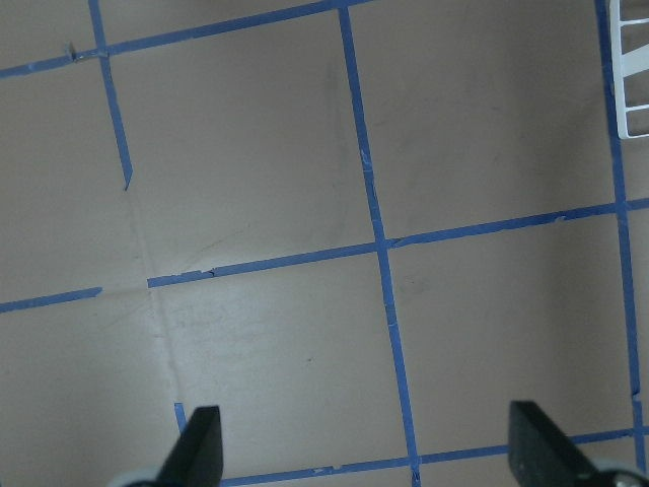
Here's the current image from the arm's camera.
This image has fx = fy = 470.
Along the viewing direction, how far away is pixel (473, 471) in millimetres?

511 mm

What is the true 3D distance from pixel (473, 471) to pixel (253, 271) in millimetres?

322 mm

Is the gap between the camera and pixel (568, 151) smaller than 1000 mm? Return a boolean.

true

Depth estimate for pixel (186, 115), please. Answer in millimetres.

475 mm

